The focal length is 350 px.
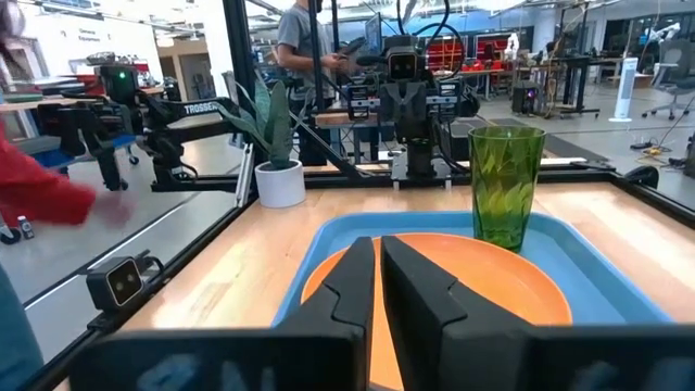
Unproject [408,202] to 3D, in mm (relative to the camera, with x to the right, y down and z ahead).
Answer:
(119, 15, 673)

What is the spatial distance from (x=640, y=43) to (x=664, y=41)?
0.269 m

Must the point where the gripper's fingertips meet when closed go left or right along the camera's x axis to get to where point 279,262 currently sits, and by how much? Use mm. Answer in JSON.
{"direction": "left", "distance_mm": 106}

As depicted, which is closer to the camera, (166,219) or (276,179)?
(276,179)

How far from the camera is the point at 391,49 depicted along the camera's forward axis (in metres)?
0.611

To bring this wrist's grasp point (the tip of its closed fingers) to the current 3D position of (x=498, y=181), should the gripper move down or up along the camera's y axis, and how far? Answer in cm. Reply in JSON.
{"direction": "up", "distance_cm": 3.5}

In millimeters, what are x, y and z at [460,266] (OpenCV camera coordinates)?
(138, 86, 421)

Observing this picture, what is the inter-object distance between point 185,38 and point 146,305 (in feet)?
17.866

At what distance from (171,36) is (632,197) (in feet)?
18.583

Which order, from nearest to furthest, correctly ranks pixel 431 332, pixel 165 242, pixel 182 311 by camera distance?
pixel 431 332
pixel 182 311
pixel 165 242

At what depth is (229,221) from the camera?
661mm

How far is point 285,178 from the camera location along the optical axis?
693 mm

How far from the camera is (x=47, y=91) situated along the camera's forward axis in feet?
10.956

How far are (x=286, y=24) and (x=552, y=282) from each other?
215.0 centimetres

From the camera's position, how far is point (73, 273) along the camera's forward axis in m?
2.409

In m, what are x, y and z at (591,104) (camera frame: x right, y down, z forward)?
(3.943, -1.453, 5.591)

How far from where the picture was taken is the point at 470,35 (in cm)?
514.0

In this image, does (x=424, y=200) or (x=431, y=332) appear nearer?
(x=431, y=332)

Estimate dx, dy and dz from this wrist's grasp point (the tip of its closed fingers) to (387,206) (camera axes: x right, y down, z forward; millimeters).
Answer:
(66, 4, 554)

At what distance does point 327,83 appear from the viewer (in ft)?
7.448

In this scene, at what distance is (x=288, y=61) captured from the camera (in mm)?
2147

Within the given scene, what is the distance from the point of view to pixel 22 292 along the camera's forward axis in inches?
87.90

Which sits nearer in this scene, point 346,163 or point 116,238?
point 346,163

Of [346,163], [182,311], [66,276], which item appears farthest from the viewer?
[66,276]

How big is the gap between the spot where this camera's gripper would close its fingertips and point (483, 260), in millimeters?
348

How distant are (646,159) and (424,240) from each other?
4072mm

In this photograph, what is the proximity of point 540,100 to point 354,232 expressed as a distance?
5802 mm
